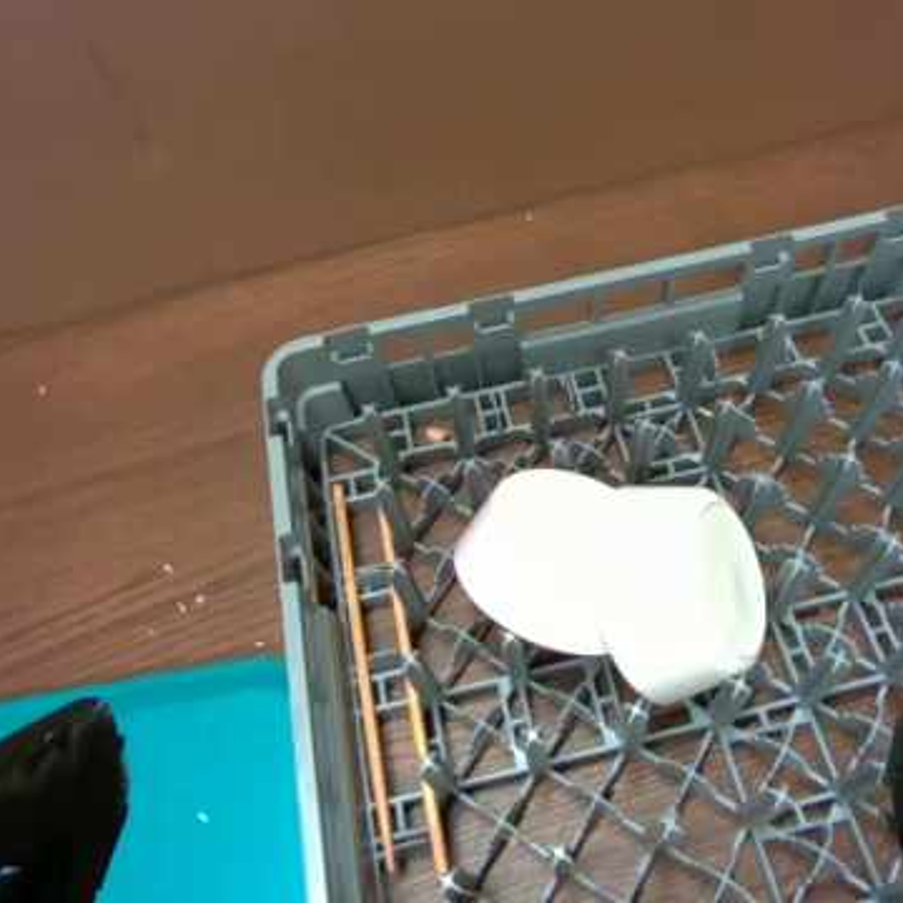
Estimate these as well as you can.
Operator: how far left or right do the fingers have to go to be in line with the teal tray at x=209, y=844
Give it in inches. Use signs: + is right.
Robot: -6.7
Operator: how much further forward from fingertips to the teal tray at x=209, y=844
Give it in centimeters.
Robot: 25.2
